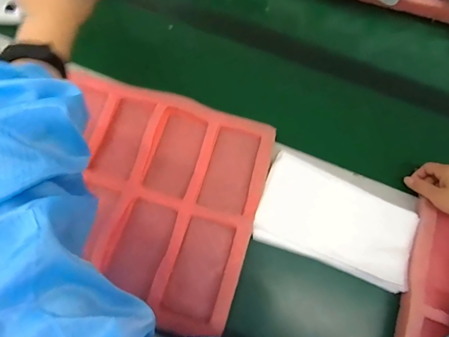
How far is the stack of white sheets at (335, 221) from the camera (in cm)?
45.1
